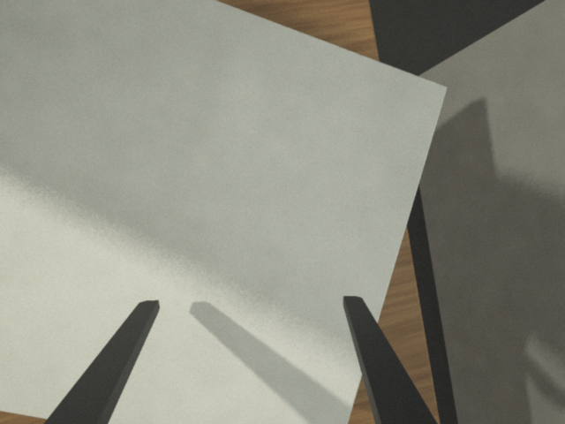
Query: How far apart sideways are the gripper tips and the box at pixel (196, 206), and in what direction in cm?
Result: 2.2 cm to the left
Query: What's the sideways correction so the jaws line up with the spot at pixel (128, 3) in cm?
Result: 4.6 cm to the left
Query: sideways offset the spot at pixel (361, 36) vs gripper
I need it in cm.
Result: 6.5 cm to the right
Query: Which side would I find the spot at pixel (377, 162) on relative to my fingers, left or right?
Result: right
